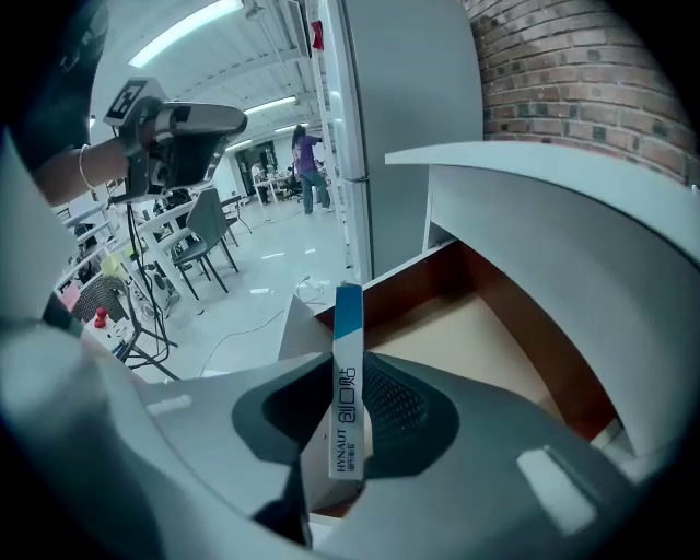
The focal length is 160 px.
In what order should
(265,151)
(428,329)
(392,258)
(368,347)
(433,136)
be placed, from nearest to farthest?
1. (428,329)
2. (368,347)
3. (433,136)
4. (392,258)
5. (265,151)

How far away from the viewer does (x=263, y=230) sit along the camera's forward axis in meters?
2.391

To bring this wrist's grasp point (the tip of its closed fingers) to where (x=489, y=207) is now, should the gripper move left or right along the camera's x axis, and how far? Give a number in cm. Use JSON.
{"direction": "right", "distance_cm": 12.4}

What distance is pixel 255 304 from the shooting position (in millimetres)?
1067

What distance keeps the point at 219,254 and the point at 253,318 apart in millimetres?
1597

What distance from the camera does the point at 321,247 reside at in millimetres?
1634

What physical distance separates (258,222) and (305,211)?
0.946 m

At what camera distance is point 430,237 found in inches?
8.93

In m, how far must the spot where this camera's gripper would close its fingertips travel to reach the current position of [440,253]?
0.202

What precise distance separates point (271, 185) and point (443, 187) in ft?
16.718

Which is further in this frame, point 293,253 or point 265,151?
point 265,151

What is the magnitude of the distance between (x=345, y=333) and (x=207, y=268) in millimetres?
2184

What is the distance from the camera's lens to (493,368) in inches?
6.28

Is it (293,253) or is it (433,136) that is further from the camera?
(293,253)

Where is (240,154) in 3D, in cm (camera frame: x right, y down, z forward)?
(-332.1, -362.2, 374.4)

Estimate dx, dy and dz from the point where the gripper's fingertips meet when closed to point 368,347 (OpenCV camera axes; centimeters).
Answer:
(3.9, 8.3, 19.0)

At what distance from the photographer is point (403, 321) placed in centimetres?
29.2

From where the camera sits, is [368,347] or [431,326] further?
[368,347]

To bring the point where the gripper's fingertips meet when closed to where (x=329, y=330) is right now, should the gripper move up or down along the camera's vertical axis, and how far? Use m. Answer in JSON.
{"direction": "down", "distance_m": 0.054}

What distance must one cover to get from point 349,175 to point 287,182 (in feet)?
15.666

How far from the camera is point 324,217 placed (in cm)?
247.2

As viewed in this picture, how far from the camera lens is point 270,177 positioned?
13.312 ft

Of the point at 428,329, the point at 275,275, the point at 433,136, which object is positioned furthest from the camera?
the point at 275,275

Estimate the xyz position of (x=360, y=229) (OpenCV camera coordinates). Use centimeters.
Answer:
(3.5, -17.2, 59.8)

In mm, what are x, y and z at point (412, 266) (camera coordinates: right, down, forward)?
(92, -13, 236)

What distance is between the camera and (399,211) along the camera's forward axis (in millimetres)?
573

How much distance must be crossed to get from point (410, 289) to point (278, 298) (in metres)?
1.041
